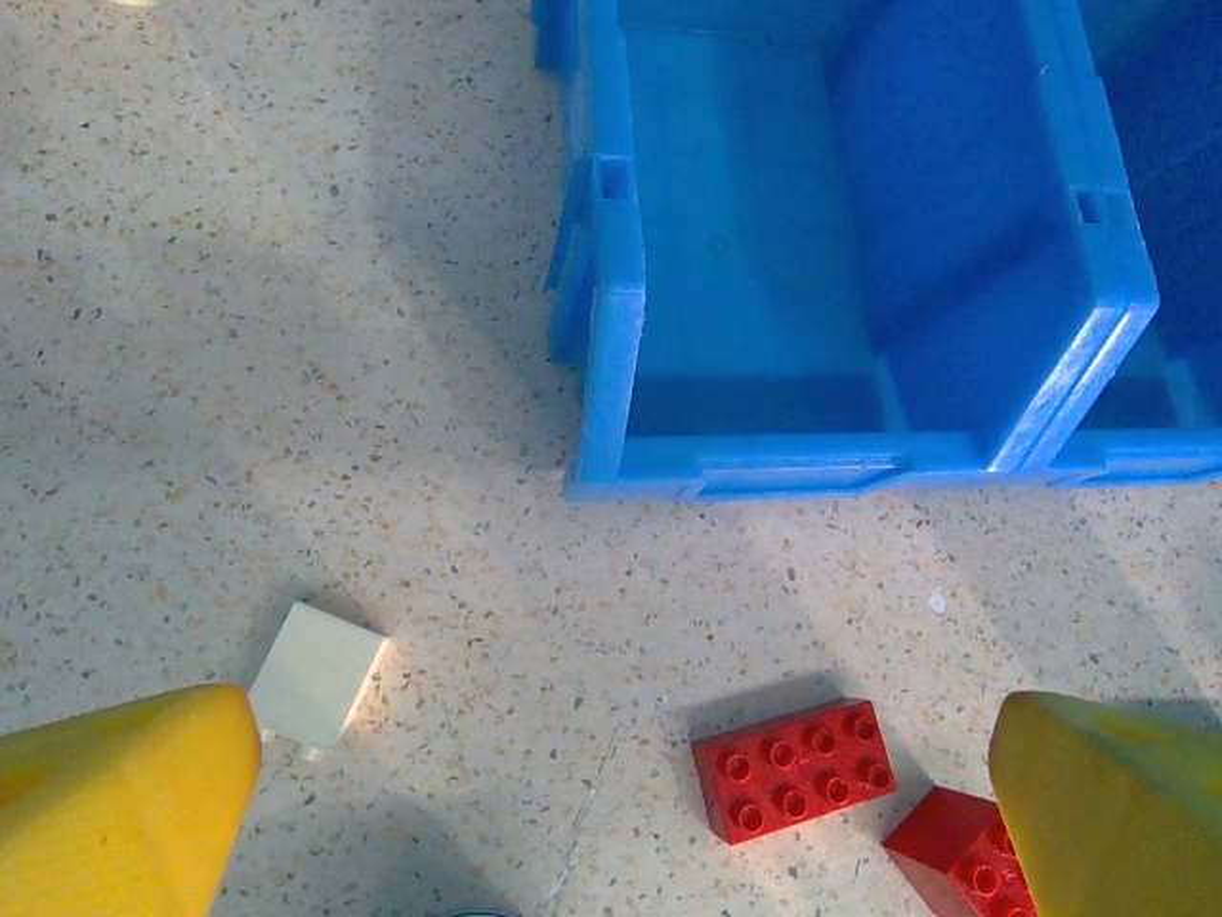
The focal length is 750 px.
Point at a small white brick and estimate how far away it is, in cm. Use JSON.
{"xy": [312, 679], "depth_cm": 23.3}
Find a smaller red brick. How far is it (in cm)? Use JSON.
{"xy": [795, 768], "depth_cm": 25.1}
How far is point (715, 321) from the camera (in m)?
0.308
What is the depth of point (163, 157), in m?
0.281
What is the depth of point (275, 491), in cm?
25.9
